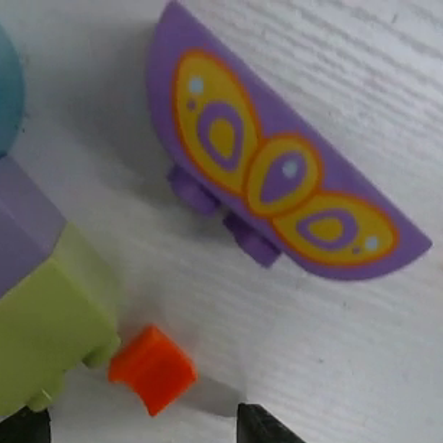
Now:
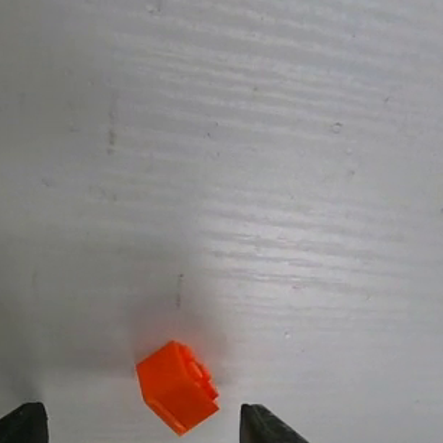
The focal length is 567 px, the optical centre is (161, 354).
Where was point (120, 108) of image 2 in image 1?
out of view
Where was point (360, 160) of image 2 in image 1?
out of view
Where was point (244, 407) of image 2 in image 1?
on the gripper
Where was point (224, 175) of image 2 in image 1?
out of view
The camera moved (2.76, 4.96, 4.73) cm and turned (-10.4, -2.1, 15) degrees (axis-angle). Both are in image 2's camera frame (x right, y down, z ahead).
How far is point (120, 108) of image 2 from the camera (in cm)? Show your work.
Same point in image 1: out of view, so can't triangulate
Estimated depth: about 11.6 cm
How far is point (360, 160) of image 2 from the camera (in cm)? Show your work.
Same point in image 1: out of view, so can't triangulate
Estimated depth: about 13.1 cm
